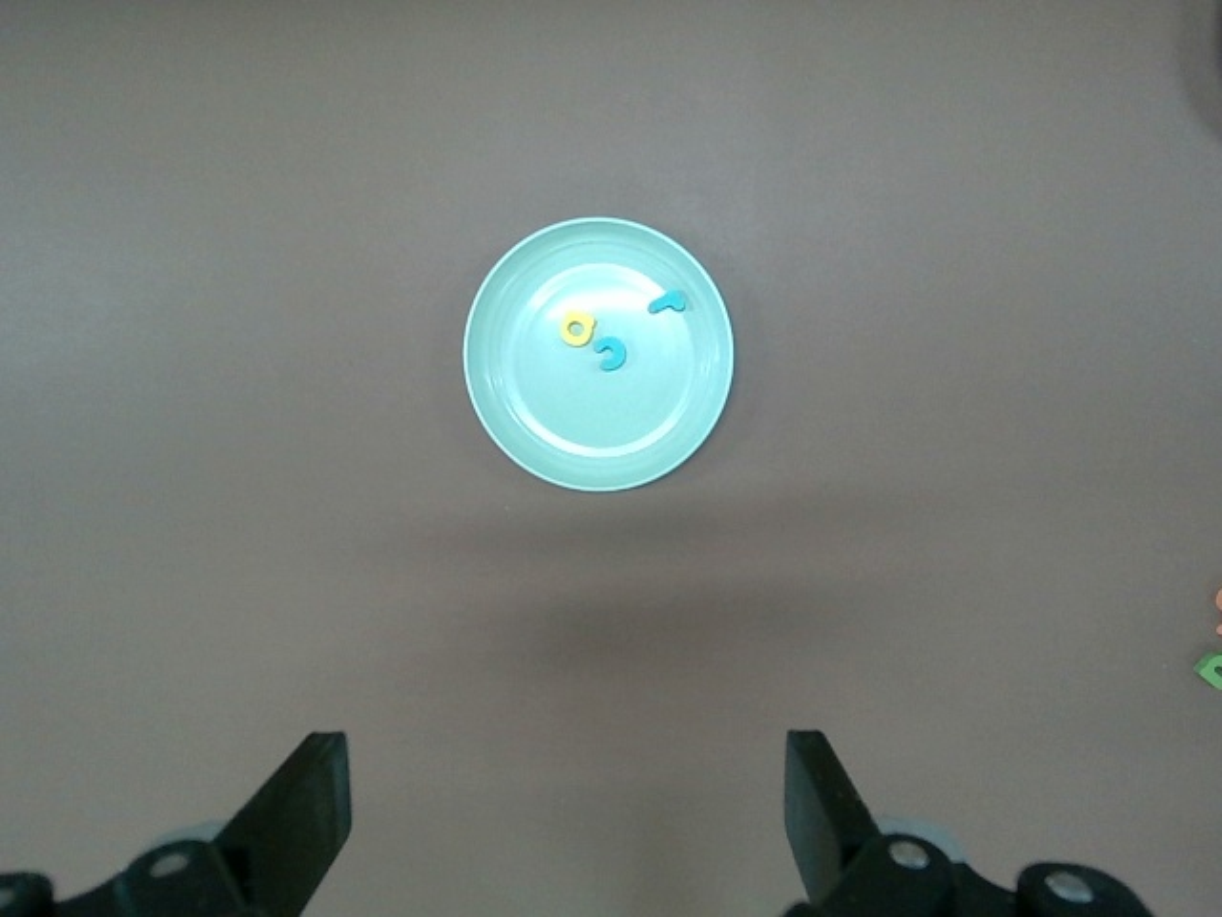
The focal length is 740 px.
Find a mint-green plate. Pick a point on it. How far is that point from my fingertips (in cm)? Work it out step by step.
Where the fingertips would meet: at (570, 746), depth ≈ 16.4 cm
Mint-green plate: at (583, 425), depth ≈ 56.7 cm
Forward = object depth - fingertip depth = 56.7 - 16.4 = 40.3 cm
Right of the fingertips ≈ -1.5 cm
Down from the fingertips ≈ -9.4 cm
Straight-line distance = √(forward² + right² + down²) = √(40.3² + (-1.5)² + (-9.4)²) = 41.4 cm
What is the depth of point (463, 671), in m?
0.61
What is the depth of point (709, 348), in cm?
54.7
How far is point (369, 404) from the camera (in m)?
0.58
